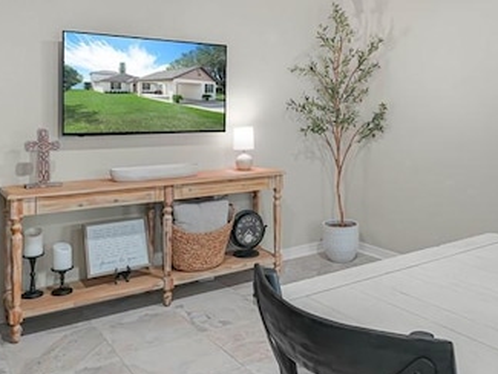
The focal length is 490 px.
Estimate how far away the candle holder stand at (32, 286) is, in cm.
307.8
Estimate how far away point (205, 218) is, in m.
3.479
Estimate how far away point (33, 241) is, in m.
3.018
